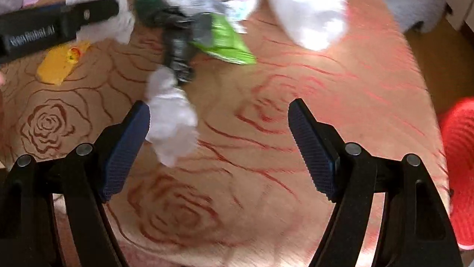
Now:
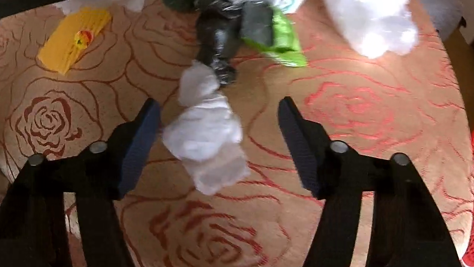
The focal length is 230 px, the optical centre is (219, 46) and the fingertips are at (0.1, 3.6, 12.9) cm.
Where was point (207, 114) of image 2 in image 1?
[166, 102]
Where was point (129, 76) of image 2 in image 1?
[112, 82]
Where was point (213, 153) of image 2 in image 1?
[171, 133]
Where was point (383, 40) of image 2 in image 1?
[320, 33]
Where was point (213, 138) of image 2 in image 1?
[170, 121]
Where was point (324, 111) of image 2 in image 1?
[272, 99]
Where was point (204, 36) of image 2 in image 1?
[165, 44]
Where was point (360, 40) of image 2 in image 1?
[300, 36]
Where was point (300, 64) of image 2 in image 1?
[248, 61]
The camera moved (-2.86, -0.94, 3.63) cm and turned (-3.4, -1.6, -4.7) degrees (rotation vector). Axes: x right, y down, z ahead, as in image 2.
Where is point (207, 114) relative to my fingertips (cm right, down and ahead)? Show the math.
Match in image 1: (166, 102)
Lens distortion: too large to triangulate
Depth by eye ≈ 11.7 cm
Right of the camera = (x - centre x) · depth / focal length = (207 - 219) · 11.7 / 230 = -0.6 cm
Down from the camera = (y - centre y) · depth / focal length = (114 - 46) · 11.7 / 230 = 3.5 cm
Offset = (right, down, depth) - fingertips = (-0.6, 3.5, 11.7) - (0.1, 3.6, 12.9) = (-0.7, -0.1, -1.2) cm
Would closing now pinch that exact spot? yes
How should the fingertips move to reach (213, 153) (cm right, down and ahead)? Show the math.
Match in image 1: (171, 133)
Lens distortion: too large to triangulate
Depth by eye ≈ 11.0 cm
Right of the camera ≈ -0.3 cm
Down from the camera ≈ 5.5 cm
Offset = (right, down, depth) - fingertips = (-0.3, 5.5, 11.0) - (0.1, 3.6, 12.9) = (-0.4, 1.9, -1.9) cm
Would closing now pinch that exact spot? maybe
